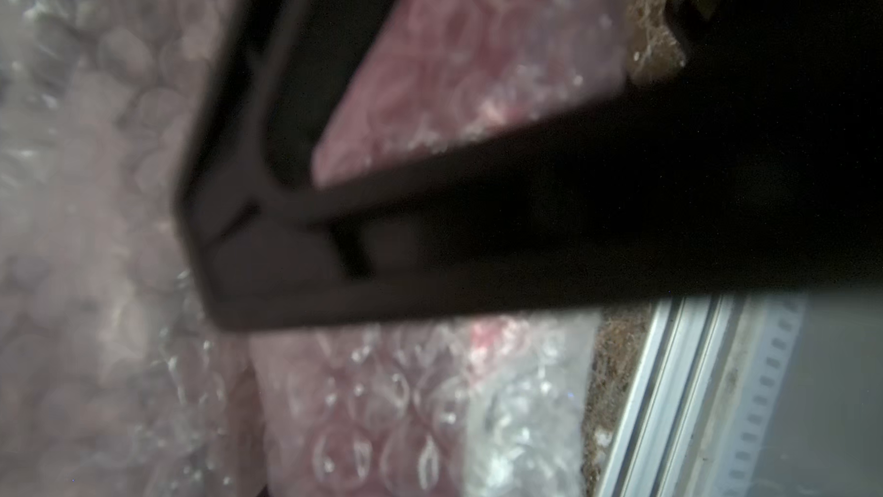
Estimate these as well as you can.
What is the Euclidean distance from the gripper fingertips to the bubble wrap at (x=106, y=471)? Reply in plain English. About 3.1 in.
